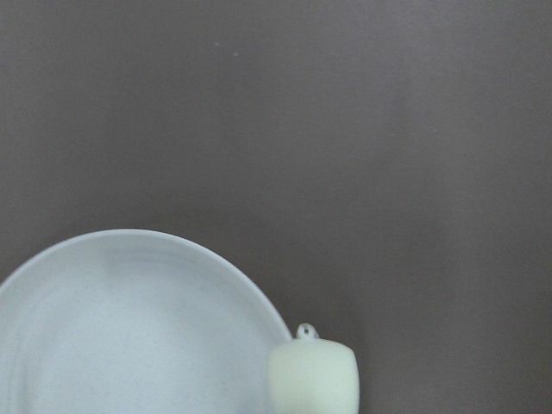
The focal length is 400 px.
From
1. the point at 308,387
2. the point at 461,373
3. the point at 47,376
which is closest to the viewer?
the point at 308,387

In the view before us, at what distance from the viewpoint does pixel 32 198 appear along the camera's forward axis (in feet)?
0.848

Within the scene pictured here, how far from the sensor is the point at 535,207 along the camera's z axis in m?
0.225

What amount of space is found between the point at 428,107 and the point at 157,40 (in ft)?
0.583

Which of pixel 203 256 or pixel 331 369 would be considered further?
pixel 203 256

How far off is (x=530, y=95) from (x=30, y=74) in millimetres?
319

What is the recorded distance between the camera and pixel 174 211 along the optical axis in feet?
0.810

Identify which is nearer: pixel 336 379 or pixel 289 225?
pixel 336 379

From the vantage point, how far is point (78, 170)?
257 millimetres

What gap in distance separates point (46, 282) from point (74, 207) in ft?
0.162

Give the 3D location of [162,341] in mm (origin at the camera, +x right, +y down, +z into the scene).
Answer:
(-67, 80, 235)

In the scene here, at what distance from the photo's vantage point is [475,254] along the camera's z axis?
0.226m

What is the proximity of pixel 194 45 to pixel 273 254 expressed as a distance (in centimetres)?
14.4

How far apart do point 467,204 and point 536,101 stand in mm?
74

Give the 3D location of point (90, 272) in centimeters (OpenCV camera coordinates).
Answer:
(-11.0, 3.9, 23.6)

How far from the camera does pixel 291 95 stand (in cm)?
24.8

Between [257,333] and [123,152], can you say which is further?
[123,152]

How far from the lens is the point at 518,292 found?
22.1cm

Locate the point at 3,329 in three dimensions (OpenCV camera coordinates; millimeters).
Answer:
(-159, 72, 231)

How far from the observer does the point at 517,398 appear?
0.704 ft

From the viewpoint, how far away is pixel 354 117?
0.242 metres

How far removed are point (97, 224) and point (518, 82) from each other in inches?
10.64

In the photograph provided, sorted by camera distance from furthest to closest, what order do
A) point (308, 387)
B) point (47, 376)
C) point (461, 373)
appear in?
point (47, 376)
point (461, 373)
point (308, 387)
